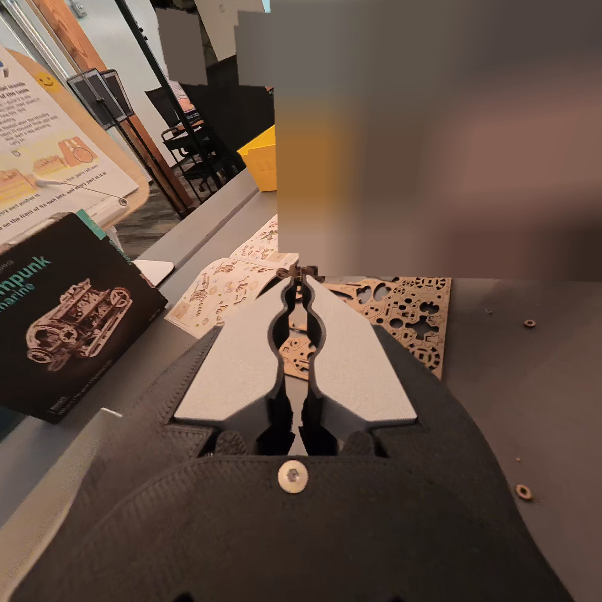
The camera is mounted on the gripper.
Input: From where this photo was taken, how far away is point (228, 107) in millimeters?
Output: 974 millimetres.
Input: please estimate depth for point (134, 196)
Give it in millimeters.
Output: 416 millimetres.
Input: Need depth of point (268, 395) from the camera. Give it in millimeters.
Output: 70 millimetres.
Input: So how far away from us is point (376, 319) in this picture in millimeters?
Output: 273 millimetres.
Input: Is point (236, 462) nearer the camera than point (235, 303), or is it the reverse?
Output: Point (236, 462).
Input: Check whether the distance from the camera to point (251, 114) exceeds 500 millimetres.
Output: Yes.
